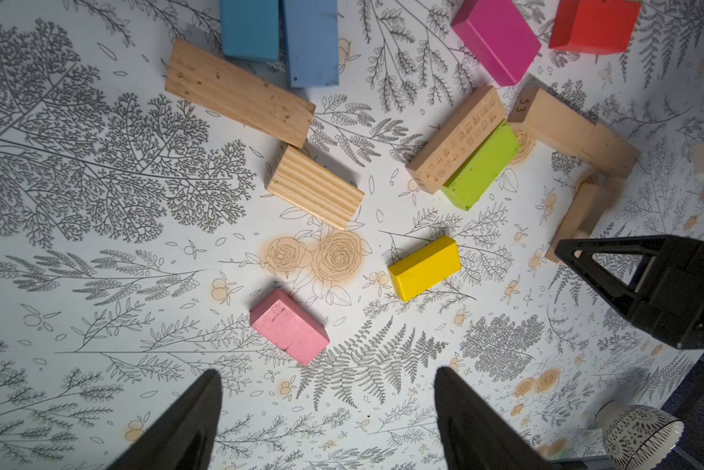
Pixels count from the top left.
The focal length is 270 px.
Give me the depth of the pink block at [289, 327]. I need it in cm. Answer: 20.1 cm.
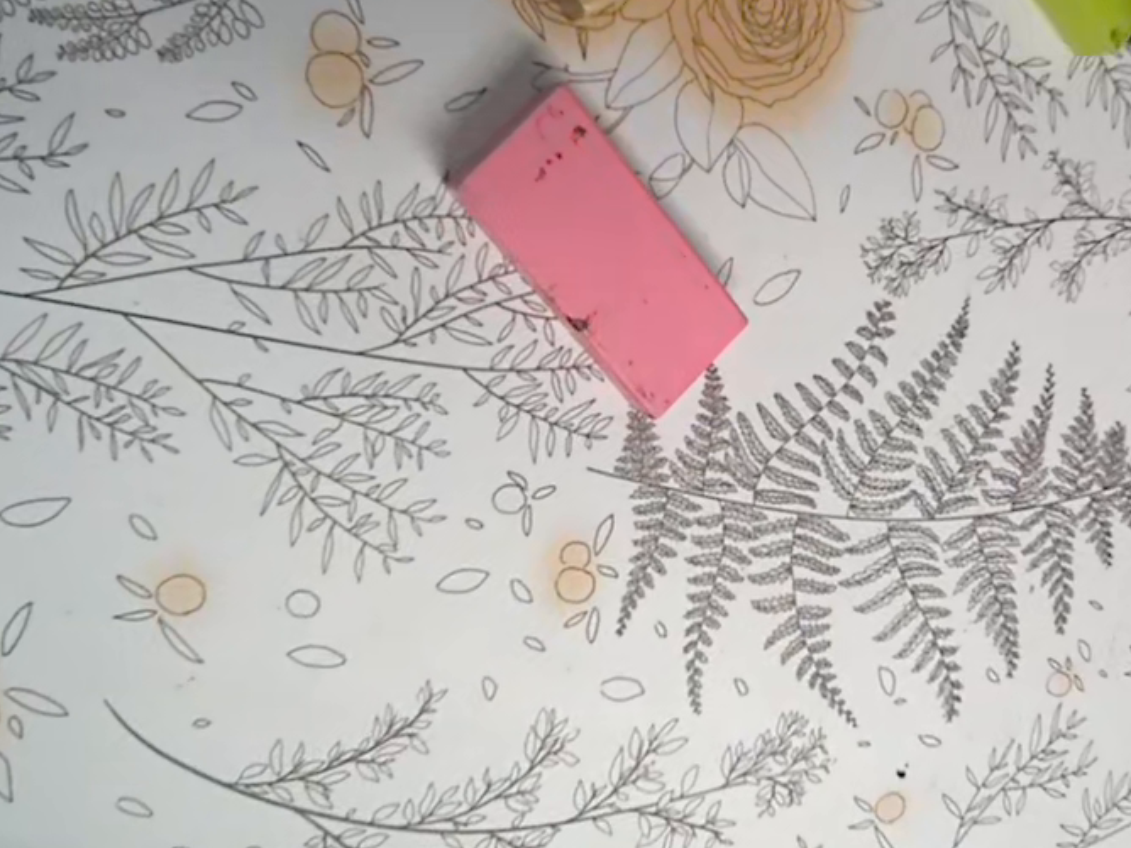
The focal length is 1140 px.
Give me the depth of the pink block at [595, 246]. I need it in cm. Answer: 22.4 cm.
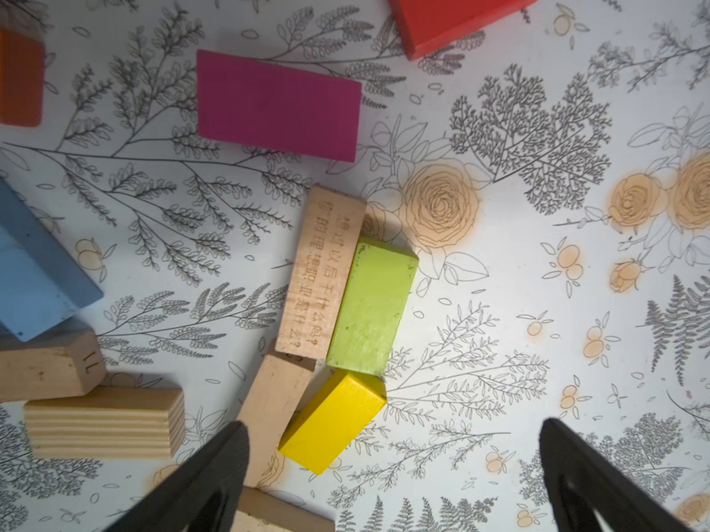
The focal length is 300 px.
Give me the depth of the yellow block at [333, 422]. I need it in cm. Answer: 15.8 cm.
